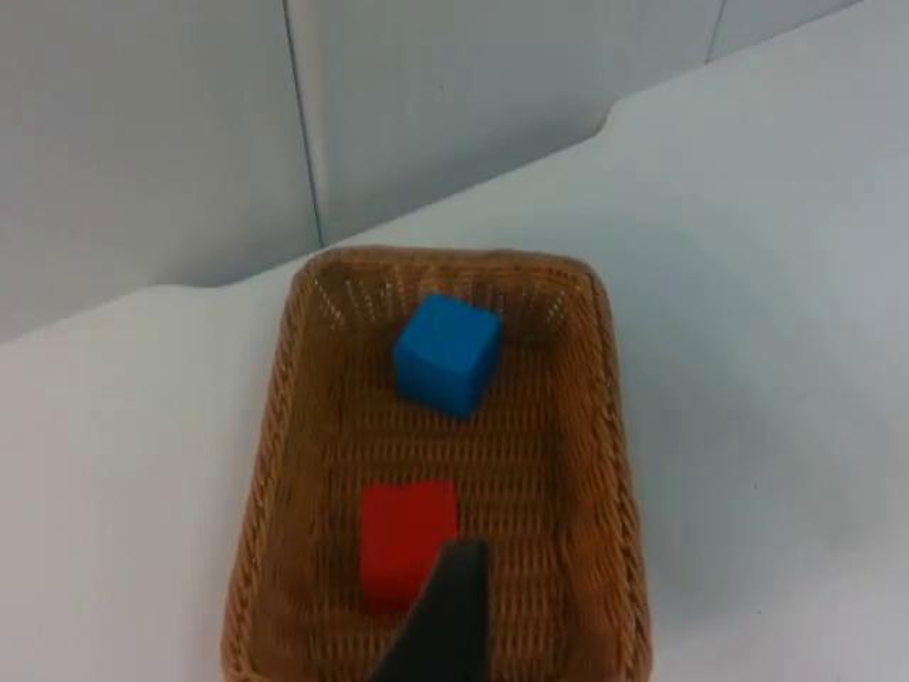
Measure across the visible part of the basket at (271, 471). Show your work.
Real size ≈ 19.4 cm
Edge pixels: (256, 464), (627, 464)
Size in the image = 627 - 256 = 371 px
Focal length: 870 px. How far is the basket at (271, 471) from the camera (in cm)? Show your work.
Distance = focal length * real size / size in the image = 870 * 19.4 / 371 = 45.5 cm
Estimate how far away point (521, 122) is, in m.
0.720
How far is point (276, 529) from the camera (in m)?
0.441
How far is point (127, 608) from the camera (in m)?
0.471
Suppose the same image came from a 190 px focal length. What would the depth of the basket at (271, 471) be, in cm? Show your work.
Distance = focal length * real size / size in the image = 190 * 19.4 / 371 = 9.9 cm
